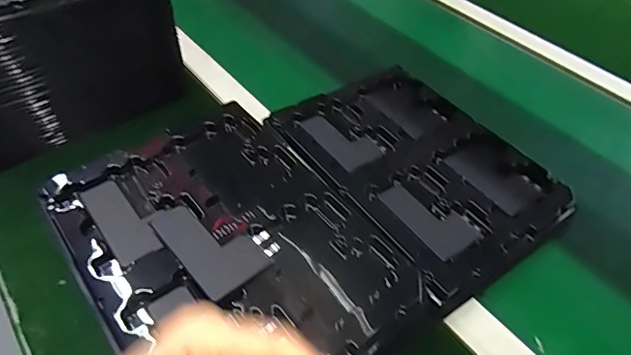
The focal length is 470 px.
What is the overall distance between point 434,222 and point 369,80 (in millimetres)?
229

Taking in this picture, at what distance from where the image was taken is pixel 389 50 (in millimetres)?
715

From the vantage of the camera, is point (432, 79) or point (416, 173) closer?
point (416, 173)

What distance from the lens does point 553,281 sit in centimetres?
46.8

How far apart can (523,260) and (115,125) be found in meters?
0.493

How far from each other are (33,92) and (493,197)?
498 mm

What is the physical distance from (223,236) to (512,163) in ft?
1.059

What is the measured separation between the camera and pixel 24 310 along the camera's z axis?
1.377ft

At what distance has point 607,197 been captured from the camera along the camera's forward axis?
523mm

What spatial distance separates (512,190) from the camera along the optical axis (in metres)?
0.493

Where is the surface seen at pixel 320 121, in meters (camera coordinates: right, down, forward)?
(0.006, -0.066, 0.558)

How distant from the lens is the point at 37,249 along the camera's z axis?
457mm

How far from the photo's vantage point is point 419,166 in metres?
0.508

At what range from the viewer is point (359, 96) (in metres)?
0.594

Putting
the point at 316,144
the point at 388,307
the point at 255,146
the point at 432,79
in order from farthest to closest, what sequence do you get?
the point at 432,79 > the point at 316,144 > the point at 255,146 > the point at 388,307

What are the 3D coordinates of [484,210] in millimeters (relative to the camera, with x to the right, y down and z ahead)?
(167, 32, 464)

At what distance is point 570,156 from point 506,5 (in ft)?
2.205

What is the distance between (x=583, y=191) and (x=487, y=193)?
12.9 centimetres

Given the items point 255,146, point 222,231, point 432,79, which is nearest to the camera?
point 222,231

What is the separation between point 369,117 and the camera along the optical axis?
565mm

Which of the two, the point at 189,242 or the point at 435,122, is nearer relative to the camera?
the point at 189,242

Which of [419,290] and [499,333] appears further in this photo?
[499,333]

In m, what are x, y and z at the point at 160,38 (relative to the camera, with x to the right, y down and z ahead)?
(-0.184, -0.164, 0.558)
